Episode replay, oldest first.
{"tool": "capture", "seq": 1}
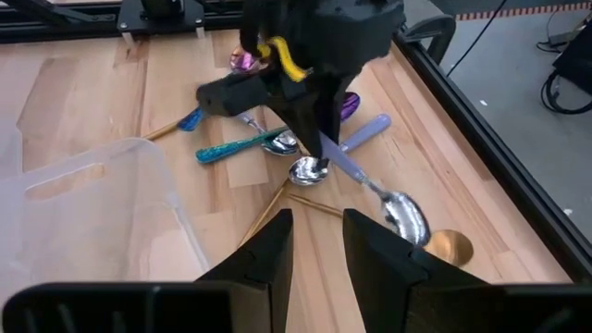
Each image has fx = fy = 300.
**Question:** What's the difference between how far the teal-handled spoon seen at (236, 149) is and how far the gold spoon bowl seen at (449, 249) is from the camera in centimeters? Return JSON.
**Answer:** {"value_cm": 5.8}

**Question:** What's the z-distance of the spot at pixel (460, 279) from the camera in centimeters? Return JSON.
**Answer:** {"value_cm": 6.0}

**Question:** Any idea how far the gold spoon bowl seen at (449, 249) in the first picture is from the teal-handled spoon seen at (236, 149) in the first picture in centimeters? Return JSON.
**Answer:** {"value_cm": 23.7}

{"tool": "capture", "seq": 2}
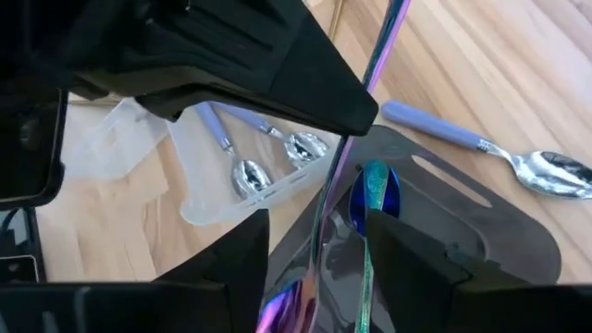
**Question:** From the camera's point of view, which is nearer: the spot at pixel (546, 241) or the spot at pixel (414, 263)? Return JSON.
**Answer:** {"value": "spot at pixel (414, 263)"}

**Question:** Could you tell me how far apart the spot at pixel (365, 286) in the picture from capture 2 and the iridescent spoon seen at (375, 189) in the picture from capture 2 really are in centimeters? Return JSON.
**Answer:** {"value_cm": 8.3}

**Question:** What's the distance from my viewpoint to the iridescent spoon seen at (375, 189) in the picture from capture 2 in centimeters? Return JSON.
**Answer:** {"value_cm": 25.7}

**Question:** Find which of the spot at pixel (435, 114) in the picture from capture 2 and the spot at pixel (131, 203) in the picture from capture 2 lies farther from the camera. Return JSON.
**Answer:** {"value": "spot at pixel (131, 203) in the picture from capture 2"}

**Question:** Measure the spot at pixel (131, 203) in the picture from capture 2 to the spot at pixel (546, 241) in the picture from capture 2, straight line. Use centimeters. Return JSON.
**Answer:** {"value_cm": 40.0}

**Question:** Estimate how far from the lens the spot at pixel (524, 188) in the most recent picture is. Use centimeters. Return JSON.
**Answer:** {"value_cm": 24.1}

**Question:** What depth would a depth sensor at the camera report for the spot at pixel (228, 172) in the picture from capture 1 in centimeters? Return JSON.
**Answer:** {"value_cm": 32.3}

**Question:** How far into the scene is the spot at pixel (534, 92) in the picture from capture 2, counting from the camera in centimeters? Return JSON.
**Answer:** {"value_cm": 25.3}

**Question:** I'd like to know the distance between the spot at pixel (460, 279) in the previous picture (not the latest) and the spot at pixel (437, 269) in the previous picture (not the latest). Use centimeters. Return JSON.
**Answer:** {"value_cm": 0.5}

